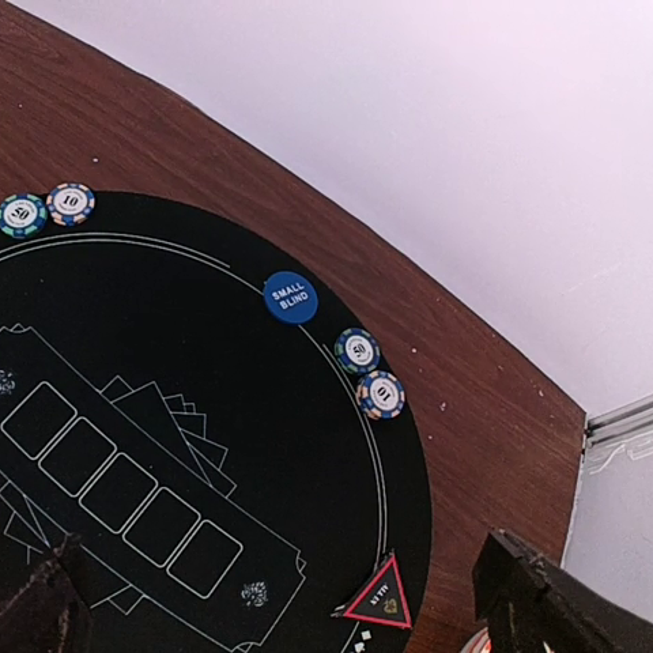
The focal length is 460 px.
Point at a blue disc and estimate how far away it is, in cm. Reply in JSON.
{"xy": [290, 295], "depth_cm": 38.5}
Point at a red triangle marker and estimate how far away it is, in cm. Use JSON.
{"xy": [380, 599], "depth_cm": 29.0}
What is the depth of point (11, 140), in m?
0.35
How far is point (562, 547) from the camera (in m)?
0.39
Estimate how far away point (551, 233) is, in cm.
38.0
